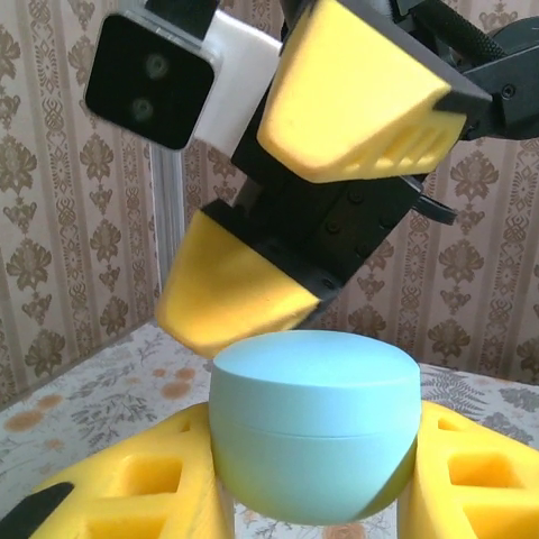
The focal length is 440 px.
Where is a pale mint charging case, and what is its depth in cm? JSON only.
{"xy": [314, 410], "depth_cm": 6.4}
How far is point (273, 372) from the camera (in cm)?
6.9
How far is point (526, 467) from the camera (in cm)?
6.5
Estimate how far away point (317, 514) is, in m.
0.065
